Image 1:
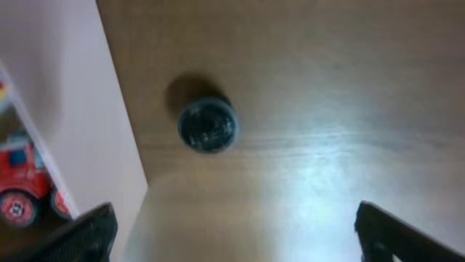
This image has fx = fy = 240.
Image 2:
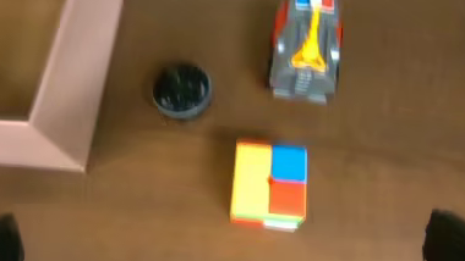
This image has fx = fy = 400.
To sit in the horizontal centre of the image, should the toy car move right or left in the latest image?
Left

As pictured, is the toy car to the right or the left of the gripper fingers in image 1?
Left

